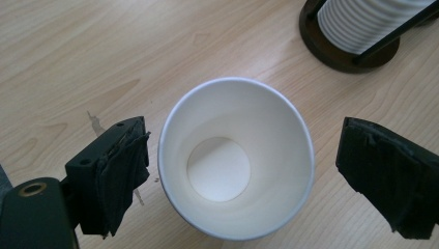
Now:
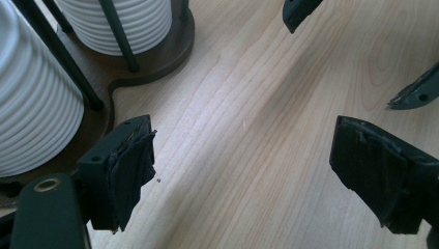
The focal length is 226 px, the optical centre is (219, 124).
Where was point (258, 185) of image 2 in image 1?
out of view
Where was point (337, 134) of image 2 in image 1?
on the gripper
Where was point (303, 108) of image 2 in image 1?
out of view
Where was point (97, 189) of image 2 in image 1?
on the gripper
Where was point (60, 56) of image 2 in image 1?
moved
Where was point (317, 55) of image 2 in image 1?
out of view
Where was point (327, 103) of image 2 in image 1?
out of view
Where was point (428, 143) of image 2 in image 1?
out of view
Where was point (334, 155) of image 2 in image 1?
on the gripper
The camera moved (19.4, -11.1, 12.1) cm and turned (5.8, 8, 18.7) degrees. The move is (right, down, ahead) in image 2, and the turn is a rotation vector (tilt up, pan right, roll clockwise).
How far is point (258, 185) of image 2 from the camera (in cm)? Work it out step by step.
In image 1: out of view, so can't triangulate
Depth ≈ 15.2 cm
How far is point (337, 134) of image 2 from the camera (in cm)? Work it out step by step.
In image 1: it moves with the camera, so can't triangulate
Depth ≈ 9.6 cm
